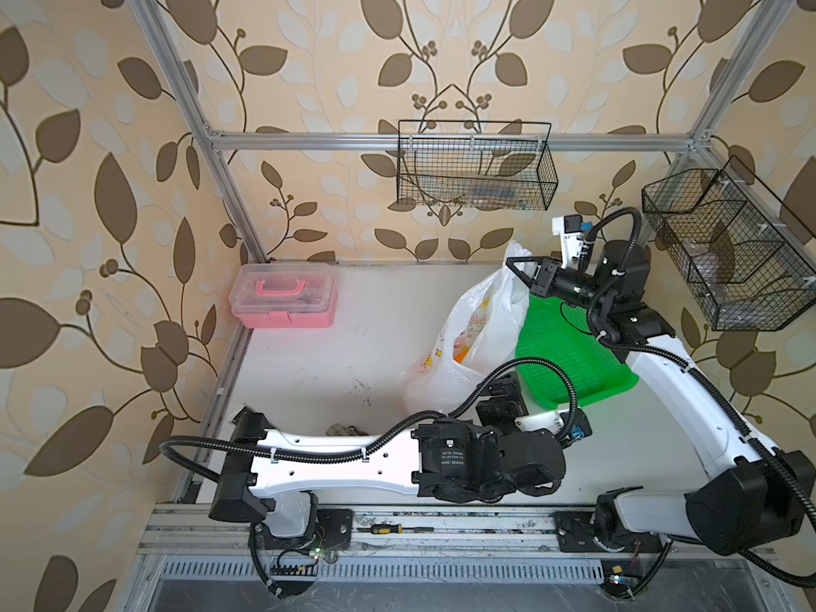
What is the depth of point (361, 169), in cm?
101.3
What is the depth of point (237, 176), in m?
1.037
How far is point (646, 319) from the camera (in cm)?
55.6
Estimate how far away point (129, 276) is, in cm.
71.4
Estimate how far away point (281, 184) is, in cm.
105.6
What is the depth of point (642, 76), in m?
0.846
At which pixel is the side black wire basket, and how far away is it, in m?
(749, 263), 0.746 m
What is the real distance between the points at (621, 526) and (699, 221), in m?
0.697
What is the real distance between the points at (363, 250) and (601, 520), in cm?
93.7
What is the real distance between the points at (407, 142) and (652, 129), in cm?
60.5
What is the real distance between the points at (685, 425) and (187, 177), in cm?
108.3
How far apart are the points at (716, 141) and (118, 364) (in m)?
1.355
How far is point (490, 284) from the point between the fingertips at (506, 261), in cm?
5.2
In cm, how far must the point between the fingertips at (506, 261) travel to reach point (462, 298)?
10.8
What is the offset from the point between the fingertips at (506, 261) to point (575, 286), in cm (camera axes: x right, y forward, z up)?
9.5, -8.8, -5.1
